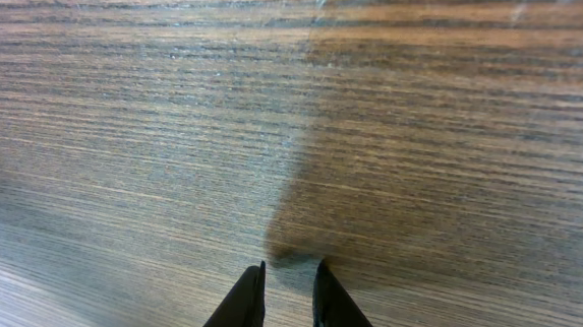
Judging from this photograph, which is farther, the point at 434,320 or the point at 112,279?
the point at 112,279

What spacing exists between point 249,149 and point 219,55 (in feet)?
0.072

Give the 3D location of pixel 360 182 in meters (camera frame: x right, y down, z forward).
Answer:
(0.015, 0.004, 0.071)

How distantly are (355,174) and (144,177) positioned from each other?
6.0 cm

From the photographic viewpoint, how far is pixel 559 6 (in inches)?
1.75

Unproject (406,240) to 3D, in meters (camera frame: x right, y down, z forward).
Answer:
(0.027, 0.018, 0.077)

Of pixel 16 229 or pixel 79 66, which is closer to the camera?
pixel 79 66

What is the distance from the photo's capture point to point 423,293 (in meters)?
0.087

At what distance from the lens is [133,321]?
6.48 inches

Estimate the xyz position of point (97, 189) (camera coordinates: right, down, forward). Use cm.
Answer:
(-6.2, 0.8, 10.4)

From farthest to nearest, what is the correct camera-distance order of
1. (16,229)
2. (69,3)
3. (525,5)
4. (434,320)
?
(16,229) → (434,320) → (69,3) → (525,5)

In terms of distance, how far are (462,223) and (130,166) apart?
0.085 metres

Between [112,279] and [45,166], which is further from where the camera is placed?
[112,279]

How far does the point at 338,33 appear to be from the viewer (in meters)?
0.055

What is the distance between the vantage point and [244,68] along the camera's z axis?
6.4 centimetres

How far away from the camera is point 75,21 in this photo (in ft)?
0.228

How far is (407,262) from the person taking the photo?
0.081 m

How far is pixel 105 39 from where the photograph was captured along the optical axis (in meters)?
0.070

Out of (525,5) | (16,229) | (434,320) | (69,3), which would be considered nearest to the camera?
(525,5)

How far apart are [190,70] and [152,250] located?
75mm

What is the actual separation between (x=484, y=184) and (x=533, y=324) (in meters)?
0.046

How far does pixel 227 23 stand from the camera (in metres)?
0.060

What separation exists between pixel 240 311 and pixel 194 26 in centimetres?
5.7
